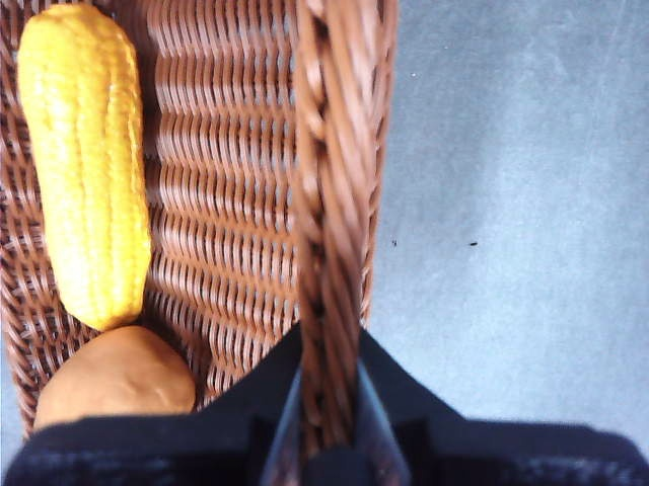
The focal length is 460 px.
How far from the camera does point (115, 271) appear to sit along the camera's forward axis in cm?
21.1

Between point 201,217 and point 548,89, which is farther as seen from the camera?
point 548,89

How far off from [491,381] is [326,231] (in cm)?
28.1

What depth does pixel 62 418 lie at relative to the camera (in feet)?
0.634

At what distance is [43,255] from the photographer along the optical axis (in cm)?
23.5

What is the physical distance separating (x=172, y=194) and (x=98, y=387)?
89 mm

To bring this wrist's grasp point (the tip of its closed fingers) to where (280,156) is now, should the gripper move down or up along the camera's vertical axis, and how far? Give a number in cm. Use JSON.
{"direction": "up", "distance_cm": 6.0}

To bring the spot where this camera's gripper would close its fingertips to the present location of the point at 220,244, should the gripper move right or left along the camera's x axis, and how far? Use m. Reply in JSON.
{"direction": "left", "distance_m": 0.049}

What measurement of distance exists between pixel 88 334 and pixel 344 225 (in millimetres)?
203

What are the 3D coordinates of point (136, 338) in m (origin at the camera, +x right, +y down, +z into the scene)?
(-0.092, 0.046, 0.216)

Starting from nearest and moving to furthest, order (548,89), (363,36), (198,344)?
(363,36)
(198,344)
(548,89)

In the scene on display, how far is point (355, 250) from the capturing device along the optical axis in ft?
0.323

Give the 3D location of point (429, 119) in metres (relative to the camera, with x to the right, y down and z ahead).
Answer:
(0.066, -0.083, 0.310)

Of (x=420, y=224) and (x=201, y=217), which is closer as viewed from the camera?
(x=201, y=217)

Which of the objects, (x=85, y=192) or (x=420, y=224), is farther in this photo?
(x=420, y=224)

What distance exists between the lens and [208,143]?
19.6 centimetres

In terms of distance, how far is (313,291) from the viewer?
0.102 meters

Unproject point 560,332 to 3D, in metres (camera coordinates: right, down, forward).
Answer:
(0.161, 0.064, 0.324)

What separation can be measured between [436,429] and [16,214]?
0.800ft

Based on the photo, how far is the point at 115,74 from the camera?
0.191 m

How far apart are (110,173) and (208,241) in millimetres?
51

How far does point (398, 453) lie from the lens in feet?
0.205

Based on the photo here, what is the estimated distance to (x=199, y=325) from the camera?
215 millimetres

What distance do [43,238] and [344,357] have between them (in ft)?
0.661

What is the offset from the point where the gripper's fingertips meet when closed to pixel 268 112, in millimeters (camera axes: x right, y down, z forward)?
(-25, -77, 48)

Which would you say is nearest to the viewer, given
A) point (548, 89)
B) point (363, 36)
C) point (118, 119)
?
point (363, 36)

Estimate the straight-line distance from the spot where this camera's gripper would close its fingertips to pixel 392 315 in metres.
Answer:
0.203
